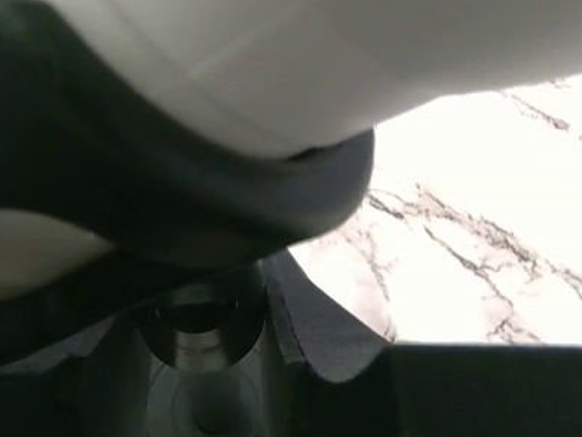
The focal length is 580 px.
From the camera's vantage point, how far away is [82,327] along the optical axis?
0.08 m

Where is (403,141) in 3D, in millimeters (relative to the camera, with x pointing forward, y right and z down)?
(296, 56, -39)

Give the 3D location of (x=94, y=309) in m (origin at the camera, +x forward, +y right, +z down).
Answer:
(0.073, -0.025, 0.012)

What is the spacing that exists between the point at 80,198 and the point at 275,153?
20mm

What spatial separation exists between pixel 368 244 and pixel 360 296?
25 mm

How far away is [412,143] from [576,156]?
3.09 inches

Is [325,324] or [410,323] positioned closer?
[325,324]

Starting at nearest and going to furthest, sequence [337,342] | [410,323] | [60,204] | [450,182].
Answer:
1. [60,204]
2. [337,342]
3. [410,323]
4. [450,182]

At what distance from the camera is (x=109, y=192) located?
0.05 m

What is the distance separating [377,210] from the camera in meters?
0.28

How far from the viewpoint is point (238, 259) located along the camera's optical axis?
0.204 feet

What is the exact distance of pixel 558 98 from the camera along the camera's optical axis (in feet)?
1.02

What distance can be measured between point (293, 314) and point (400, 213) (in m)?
0.19

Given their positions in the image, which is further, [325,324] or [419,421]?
[325,324]

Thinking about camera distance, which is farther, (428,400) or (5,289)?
(5,289)

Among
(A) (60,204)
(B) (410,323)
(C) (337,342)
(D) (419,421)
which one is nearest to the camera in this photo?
(D) (419,421)

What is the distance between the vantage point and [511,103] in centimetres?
31.0

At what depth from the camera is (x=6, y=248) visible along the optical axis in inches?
2.42

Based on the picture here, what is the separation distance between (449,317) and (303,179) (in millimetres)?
204

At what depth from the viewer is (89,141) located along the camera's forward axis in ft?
0.16

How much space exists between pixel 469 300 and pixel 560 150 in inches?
3.80

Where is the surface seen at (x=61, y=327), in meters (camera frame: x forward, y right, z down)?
(0.074, -0.030, 0.014)

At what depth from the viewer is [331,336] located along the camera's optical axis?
0.09 m
